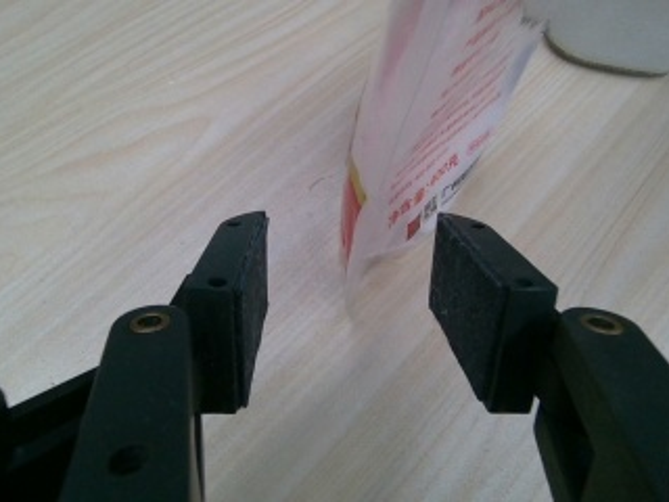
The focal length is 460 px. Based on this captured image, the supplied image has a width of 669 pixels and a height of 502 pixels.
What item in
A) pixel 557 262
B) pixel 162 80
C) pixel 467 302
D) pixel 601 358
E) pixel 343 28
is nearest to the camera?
pixel 601 358

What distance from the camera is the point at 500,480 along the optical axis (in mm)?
139

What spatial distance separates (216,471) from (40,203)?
0.401 ft

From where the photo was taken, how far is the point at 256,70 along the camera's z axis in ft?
0.722

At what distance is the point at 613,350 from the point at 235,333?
6.0 centimetres

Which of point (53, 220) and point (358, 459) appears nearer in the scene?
point (358, 459)

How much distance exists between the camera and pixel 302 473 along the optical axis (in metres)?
0.135

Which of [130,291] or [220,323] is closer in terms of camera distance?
[220,323]

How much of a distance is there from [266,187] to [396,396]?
95 mm

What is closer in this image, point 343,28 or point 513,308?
point 513,308

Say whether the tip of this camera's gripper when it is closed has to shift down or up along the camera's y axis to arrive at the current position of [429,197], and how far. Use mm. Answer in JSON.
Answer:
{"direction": "up", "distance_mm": 25}

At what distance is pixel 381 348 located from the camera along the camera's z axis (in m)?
0.156

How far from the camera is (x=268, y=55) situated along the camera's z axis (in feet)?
0.741

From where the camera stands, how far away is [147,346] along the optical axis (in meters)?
0.067

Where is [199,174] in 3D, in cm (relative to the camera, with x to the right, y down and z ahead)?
(-5.6, -3.2, 18.6)

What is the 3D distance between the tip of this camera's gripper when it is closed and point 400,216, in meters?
0.036

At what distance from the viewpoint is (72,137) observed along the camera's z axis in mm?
190

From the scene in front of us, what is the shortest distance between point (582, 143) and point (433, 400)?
0.473ft

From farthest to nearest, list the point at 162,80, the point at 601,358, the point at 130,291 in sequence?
the point at 162,80
the point at 130,291
the point at 601,358

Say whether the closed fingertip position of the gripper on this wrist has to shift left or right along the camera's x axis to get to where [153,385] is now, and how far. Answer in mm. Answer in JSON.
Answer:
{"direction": "left", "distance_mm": 30}

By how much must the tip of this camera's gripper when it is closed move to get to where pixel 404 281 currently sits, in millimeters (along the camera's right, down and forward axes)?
(20, 4, 56)

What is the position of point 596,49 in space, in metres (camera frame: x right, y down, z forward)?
(0.132, -0.101, 0.230)

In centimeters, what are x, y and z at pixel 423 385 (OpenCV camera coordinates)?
(2.9, 4.5, 15.1)

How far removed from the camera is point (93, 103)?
0.659ft

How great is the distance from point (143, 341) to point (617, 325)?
0.074 meters

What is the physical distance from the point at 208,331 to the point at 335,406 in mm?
79

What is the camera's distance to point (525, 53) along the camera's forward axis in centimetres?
14.2
